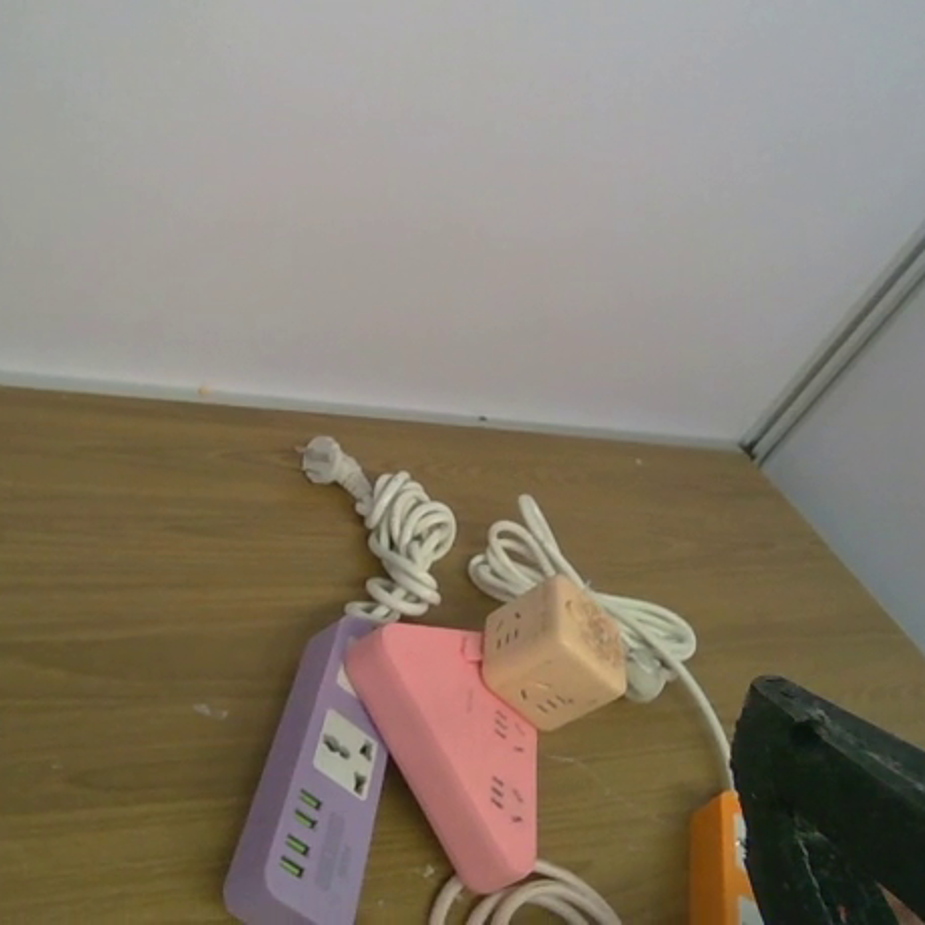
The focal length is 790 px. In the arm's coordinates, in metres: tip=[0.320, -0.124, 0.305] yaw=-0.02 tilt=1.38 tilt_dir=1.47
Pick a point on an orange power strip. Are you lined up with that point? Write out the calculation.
Orange power strip: at (720, 879)
Spot straight below the gripper: below the image
Offset right in the image: about 0.298 m
Offset up in the image: about 0.134 m
Image right, in the arm's axes = (cos(yaw), sin(yaw)) = (cos(-0.02), sin(-0.02)) = (1.000, -0.020)
Image up, in the arm's axes = (-sin(yaw), cos(yaw)) = (0.020, 1.000)
Move = offset right * image right + offset up * image up = 0.298 * (1.000, -0.020) + 0.134 * (0.020, 1.000) = (0.301, 0.128) m
Target = tip + move = (0.320, -0.124) + (0.301, 0.128) = (0.621, 0.004) m
Distance to move = sqrt(0.301^2 + 0.128^2) = 0.327 m
Lined up (within 0.02 m)? 0.327 >= 0.02, so no
